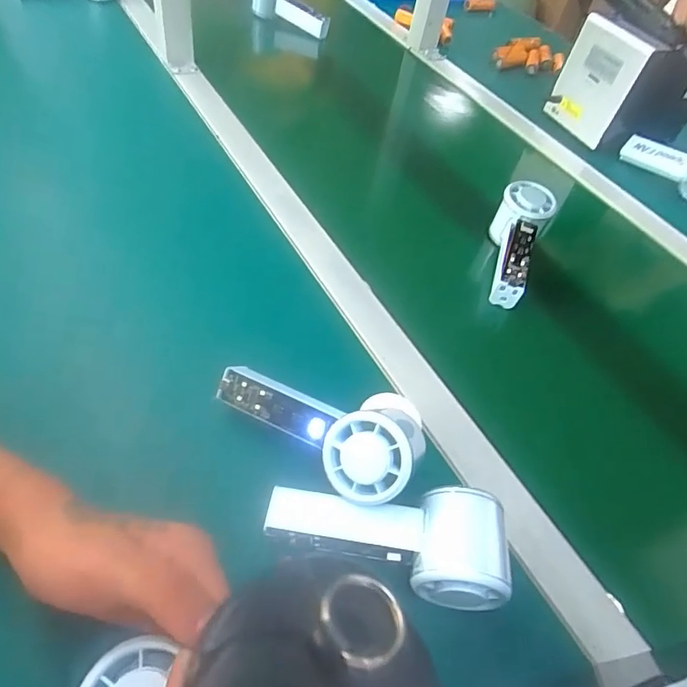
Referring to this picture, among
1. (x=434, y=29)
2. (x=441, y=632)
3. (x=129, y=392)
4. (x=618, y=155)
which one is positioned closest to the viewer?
(x=441, y=632)

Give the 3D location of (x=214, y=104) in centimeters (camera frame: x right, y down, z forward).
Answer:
(-19.4, -35.9, 75.3)

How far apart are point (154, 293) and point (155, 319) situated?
0.05 m

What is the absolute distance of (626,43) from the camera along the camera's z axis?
64.6 cm

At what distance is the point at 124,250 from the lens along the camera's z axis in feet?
3.31

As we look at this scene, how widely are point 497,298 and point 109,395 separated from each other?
2.761 ft

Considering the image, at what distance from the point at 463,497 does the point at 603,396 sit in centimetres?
37.0

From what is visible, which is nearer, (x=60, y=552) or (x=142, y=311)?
(x=60, y=552)

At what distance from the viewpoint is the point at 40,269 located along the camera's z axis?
0.99 metres

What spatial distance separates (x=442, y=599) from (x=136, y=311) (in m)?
0.92

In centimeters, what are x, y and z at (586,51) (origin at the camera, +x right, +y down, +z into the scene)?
(33.6, -40.4, 69.4)

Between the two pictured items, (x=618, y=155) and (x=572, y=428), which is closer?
(x=572, y=428)

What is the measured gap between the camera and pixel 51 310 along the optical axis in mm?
1004

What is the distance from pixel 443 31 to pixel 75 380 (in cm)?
97.5

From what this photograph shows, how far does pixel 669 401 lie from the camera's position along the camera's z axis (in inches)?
21.61

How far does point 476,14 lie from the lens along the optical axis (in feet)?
3.45

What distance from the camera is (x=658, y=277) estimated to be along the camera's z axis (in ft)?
3.04

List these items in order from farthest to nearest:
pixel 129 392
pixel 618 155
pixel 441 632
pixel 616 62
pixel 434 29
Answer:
1. pixel 129 392
2. pixel 434 29
3. pixel 618 155
4. pixel 616 62
5. pixel 441 632

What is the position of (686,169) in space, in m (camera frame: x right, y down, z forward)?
(0.465, -0.236, 0.679)

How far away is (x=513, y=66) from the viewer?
898 mm

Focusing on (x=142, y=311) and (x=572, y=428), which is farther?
(x=142, y=311)

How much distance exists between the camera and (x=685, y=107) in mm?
741

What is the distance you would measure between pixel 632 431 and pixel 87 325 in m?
0.97
